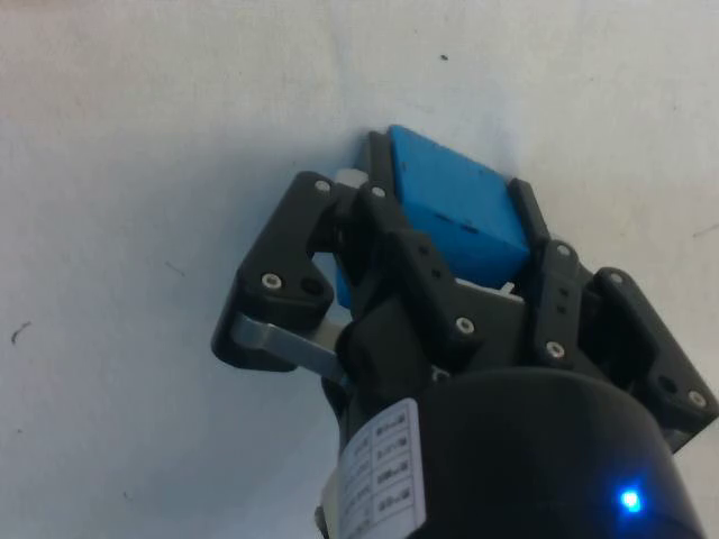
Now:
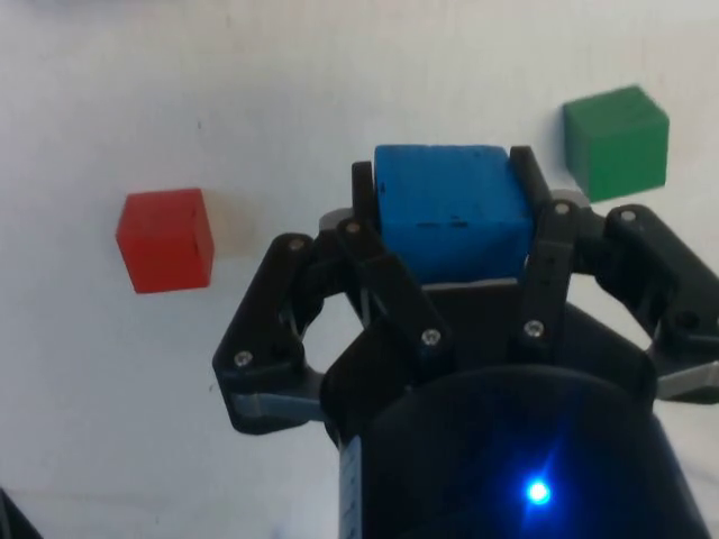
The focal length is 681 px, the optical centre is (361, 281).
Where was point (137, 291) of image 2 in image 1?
out of view
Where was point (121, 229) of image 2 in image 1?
out of view
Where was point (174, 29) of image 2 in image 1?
out of view
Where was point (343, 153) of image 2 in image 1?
out of view
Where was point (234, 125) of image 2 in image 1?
out of view
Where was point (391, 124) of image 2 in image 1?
out of view
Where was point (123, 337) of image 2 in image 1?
out of view
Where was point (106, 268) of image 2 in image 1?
out of view
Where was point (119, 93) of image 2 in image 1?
out of view
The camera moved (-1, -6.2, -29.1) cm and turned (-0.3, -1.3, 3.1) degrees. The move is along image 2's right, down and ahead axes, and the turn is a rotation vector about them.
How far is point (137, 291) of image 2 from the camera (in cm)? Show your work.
Match in image 1: out of view, so can't triangulate
Depth by eye ≈ 45.8 cm
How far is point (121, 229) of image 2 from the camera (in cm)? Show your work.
Match in image 1: out of view, so can't triangulate
Depth by eye ≈ 43.2 cm
